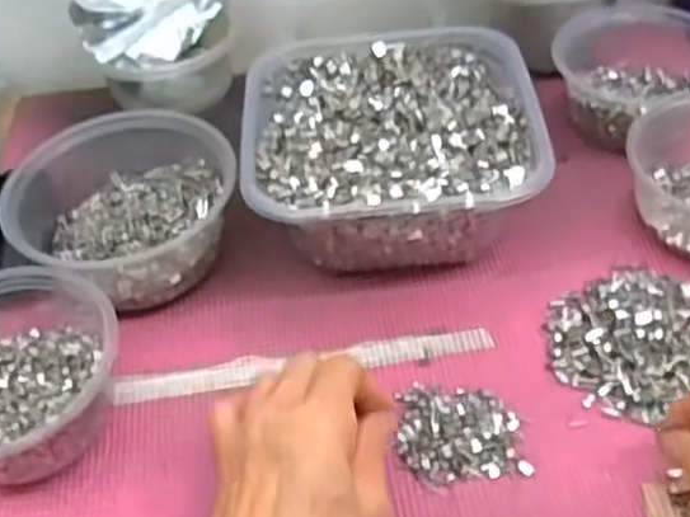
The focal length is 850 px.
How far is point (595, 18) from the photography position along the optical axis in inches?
23.29

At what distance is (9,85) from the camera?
2.286 feet

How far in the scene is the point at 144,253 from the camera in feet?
1.646

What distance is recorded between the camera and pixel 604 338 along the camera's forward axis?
1.501ft

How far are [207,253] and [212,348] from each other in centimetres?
5.6

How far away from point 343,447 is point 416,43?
316 mm

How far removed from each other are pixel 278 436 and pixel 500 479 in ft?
0.432

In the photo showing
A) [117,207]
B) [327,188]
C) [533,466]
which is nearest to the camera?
[533,466]

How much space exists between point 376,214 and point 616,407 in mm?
160

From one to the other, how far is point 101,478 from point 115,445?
1.9cm

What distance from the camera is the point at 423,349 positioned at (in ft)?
1.564

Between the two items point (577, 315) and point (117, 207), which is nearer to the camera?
point (577, 315)

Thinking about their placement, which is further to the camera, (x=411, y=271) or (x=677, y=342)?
(x=411, y=271)

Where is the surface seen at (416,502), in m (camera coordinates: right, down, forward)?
(0.035, 0.119, 0.416)

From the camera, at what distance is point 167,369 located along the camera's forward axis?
491 mm

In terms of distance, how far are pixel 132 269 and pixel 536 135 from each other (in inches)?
9.65

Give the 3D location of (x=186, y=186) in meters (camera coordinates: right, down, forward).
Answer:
(-0.099, -0.045, 0.531)

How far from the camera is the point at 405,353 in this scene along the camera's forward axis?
0.476 metres

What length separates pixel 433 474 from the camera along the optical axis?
1.388ft

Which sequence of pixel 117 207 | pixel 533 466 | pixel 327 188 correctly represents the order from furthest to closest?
pixel 117 207
pixel 327 188
pixel 533 466

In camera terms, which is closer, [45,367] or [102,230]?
[45,367]

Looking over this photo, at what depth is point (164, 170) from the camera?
0.551m

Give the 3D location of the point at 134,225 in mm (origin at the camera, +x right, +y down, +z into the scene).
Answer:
(-128, -20, 517)
